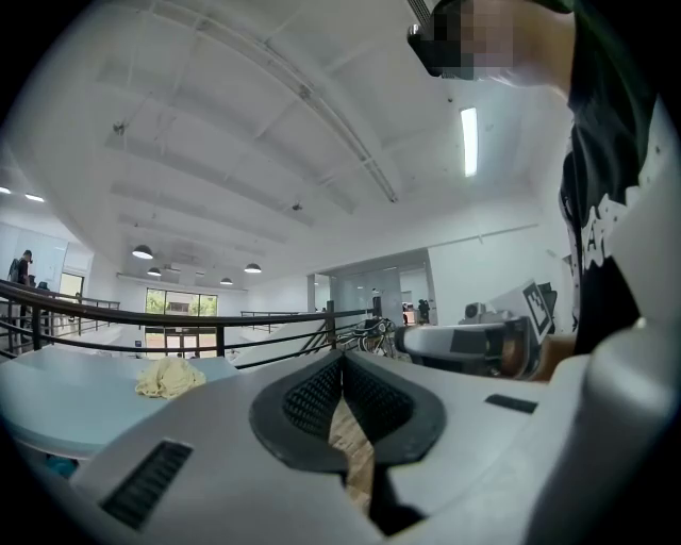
Tell me the distance from the viewpoint to the surface at (204, 226).
4.31 meters.

What distance is the surface at (351, 291) from the camera at?
6.60 meters.

Estimate depth: the surface at (254, 209).
4.16 meters.

Which is the closer of the two, the surface at (487, 241) or the surface at (270, 262)?
The surface at (487, 241).

At what distance from the camera does the surface at (315, 252) appear?
5.34 meters.

The surface at (269, 207) — depth?
4.01 meters.

what is distance between the surface at (269, 207) and the surface at (270, 262)
3.34 meters.

